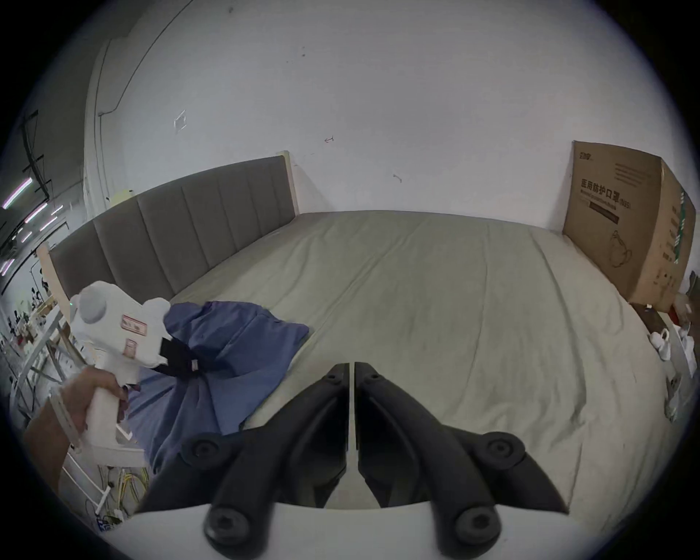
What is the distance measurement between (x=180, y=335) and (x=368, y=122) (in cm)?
105.7

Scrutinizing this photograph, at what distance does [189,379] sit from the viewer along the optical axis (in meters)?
0.252

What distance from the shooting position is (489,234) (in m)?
0.642

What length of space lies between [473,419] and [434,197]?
92.3 centimetres

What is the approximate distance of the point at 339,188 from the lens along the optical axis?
101.6 cm

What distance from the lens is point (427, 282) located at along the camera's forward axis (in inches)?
17.30

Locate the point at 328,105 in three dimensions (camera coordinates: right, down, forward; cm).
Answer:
(-10.3, -85.1, 77.4)

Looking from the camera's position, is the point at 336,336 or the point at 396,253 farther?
the point at 396,253

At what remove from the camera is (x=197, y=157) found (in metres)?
1.158

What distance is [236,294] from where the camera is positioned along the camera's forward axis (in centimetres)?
48.2

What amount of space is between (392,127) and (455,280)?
30.10 inches

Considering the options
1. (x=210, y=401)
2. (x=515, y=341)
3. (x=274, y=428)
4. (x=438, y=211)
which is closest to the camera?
(x=274, y=428)

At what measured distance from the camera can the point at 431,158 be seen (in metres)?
0.782

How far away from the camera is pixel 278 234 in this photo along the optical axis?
2.767 ft

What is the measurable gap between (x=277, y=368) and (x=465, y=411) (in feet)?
0.896

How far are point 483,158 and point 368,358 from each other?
95.0 cm

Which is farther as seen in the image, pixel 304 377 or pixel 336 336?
pixel 336 336

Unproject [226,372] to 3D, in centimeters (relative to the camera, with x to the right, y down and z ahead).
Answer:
(-20.4, 15.3, 28.4)

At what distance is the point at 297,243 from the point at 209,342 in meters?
0.469

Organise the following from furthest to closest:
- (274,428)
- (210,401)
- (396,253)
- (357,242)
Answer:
(357,242) → (396,253) → (210,401) → (274,428)

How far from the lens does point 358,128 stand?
0.807 meters

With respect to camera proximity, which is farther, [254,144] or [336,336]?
[254,144]

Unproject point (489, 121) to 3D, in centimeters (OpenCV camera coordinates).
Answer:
(60.0, -68.5, 58.1)
